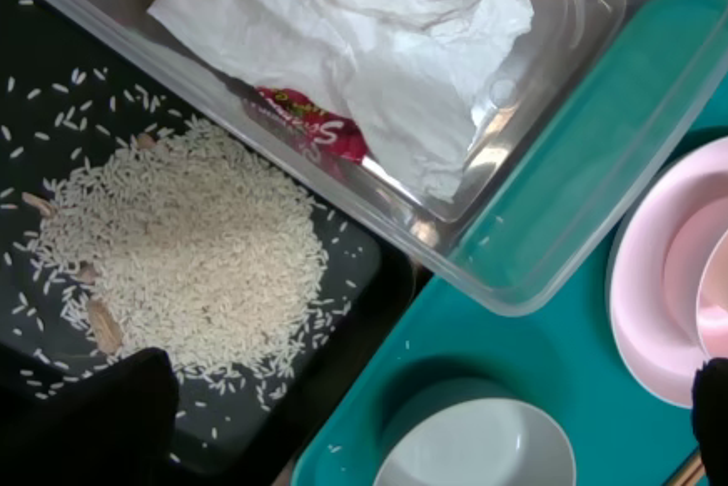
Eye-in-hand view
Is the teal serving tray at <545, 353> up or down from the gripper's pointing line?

Down.

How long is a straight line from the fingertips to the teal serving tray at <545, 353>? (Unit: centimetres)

27.2 centimetres.

